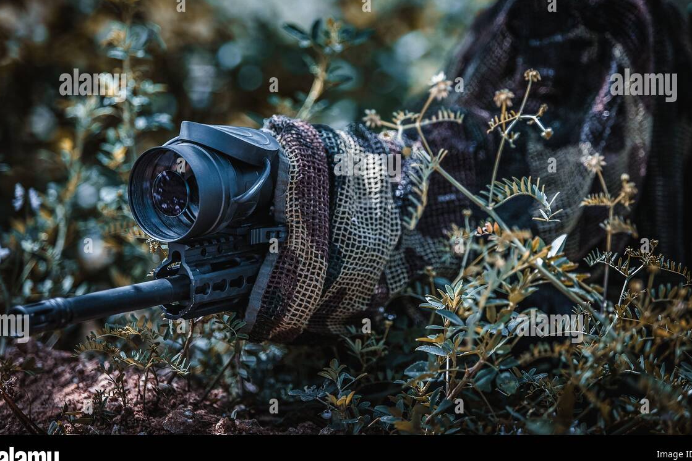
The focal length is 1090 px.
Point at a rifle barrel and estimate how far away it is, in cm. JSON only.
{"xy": [104, 302], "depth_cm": 67.2}
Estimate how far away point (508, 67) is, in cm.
97.8
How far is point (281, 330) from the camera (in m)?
0.77
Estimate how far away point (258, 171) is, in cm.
74.4
